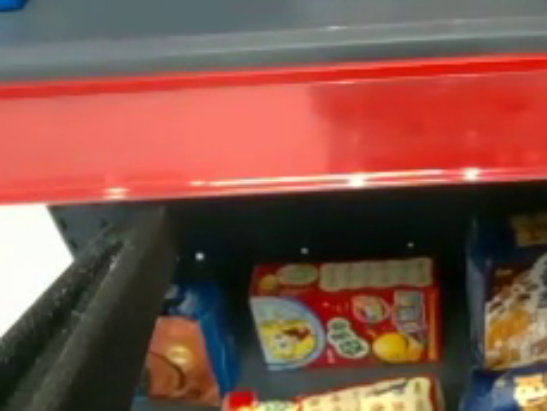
Prompt: Is the camera more than 13 cm away from point column 357, row 80? True or false?
Response: true

Prompt: If I'm looking through this camera, how far away is point column 223, row 125, in centimetres? Reply in plain English.
Response: The depth is 26.9 cm.

Prompt: Estimate how far from the lens point column 1, row 41 is. Give it in centimetres. Reply in plain English.
Response: 29.5 cm from the camera.

Prompt: What's the camera depth reading for point column 474, row 321, in centimetres? Reply in plain English.
Response: Close to 57.7 cm.

Prompt: Is point column 447, row 101 in excess of 10 cm from the lens? True or false?
Response: true

Prompt: Estimate the true distance between point column 273, row 89 and point column 1, row 41. Give it in centimetres. Reply in plain English.
Response: Somewhere around 9.9 cm.

Prompt: Is point column 306, row 393 nearer the camera than point column 273, row 89 is? True or false?
Response: false

